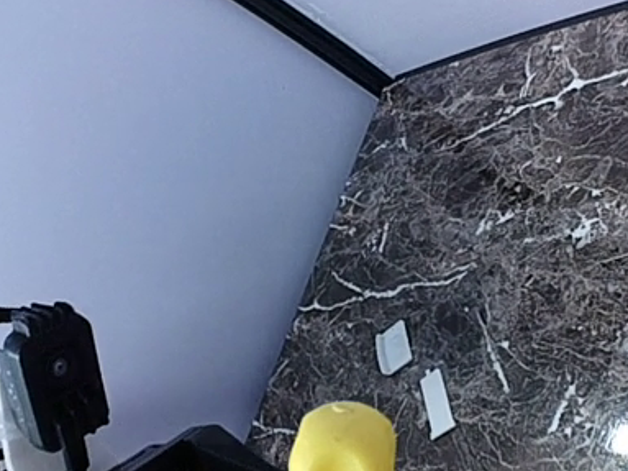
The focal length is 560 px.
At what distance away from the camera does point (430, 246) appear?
0.57 metres

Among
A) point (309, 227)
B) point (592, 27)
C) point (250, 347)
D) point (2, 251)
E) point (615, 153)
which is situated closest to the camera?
point (615, 153)

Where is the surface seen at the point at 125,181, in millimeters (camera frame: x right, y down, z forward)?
(-235, -68, 672)

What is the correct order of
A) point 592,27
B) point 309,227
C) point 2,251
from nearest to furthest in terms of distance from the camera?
point 592,27 < point 2,251 < point 309,227

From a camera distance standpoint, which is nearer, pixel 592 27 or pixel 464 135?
pixel 592 27

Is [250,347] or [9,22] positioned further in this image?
[250,347]

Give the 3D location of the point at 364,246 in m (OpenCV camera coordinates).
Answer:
(0.061, 0.014, 0.669)

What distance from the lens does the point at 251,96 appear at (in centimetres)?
76.3

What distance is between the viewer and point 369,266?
0.64 m

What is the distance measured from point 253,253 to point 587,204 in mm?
454

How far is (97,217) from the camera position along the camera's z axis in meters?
0.65

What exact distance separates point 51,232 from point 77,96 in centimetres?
17.0

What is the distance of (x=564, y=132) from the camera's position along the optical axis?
1.558ft

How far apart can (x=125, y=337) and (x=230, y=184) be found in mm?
242

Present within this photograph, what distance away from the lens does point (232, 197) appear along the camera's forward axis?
2.438 feet

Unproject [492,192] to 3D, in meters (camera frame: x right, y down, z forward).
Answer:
(0.172, -0.042, 0.523)

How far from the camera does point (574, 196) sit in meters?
0.44

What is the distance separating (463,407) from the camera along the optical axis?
43.9 centimetres

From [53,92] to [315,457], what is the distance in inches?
26.21

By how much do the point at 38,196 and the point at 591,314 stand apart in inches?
23.39

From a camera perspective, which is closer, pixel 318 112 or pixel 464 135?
pixel 464 135

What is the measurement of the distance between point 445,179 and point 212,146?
0.31 metres

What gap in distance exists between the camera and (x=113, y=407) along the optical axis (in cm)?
65.1
